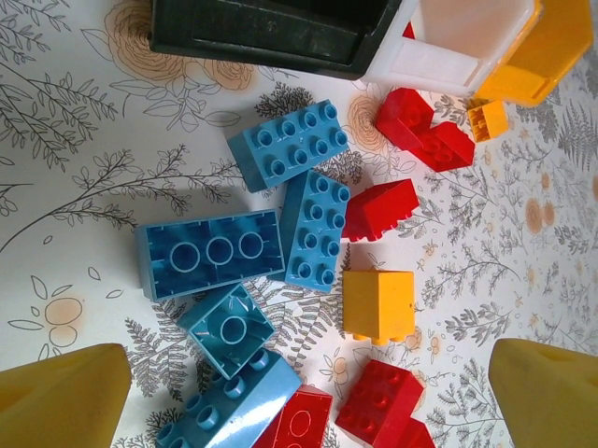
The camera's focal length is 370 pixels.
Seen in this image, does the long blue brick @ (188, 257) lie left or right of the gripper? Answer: left
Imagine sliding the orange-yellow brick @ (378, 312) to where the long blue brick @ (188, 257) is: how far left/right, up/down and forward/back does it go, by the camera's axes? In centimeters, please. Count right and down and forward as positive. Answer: [-9.4, -3.6, -4.8]
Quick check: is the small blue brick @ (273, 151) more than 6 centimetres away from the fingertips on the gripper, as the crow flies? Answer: yes
